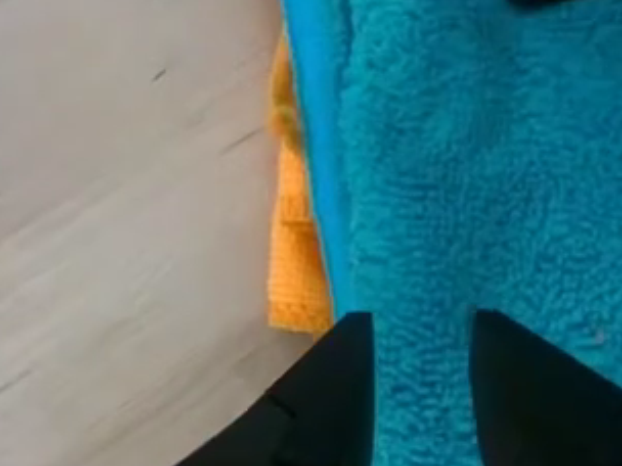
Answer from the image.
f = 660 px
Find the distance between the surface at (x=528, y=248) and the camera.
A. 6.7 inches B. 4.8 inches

B. 4.8 inches

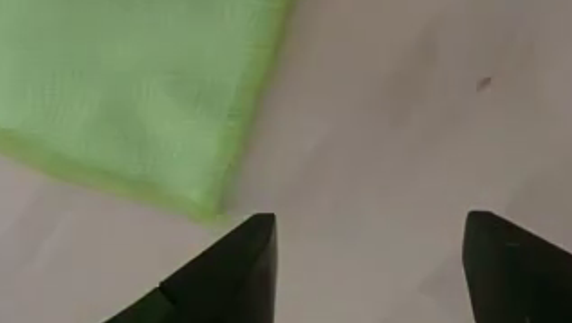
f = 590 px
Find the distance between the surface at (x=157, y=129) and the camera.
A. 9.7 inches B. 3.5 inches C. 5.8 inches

C. 5.8 inches

